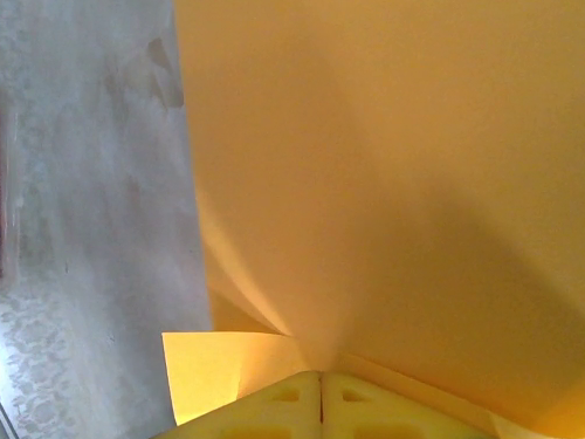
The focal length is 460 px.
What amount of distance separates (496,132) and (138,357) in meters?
0.157

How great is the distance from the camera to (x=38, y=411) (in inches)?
13.77

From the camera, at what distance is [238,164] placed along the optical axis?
0.107 m

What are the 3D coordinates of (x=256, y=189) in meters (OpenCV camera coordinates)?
(-0.008, -0.007, 0.103)

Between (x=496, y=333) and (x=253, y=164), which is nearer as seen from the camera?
(x=496, y=333)

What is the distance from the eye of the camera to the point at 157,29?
0.131 metres

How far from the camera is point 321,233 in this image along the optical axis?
0.090 m

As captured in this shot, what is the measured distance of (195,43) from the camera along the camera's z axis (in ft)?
0.369

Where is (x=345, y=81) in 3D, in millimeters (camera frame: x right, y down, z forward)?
(9, -24, 80)

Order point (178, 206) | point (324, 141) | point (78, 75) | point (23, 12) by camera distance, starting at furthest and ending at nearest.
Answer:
point (23, 12), point (78, 75), point (178, 206), point (324, 141)

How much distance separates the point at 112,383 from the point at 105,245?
0.212 feet

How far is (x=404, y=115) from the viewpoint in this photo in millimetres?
72

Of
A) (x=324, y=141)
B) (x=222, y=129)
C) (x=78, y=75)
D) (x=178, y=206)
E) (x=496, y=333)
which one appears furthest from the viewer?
(x=78, y=75)

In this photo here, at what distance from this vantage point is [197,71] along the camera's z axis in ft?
0.374

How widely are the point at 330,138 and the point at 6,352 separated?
1.457ft

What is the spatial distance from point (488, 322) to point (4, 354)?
1.574ft

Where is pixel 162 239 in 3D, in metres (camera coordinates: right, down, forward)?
(-0.041, 0.006, 0.147)

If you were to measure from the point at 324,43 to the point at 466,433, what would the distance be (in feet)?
0.223

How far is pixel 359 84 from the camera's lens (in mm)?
78

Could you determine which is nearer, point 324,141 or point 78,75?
point 324,141

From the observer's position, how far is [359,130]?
7.9cm

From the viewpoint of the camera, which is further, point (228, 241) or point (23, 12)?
point (23, 12)

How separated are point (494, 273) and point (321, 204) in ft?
0.117
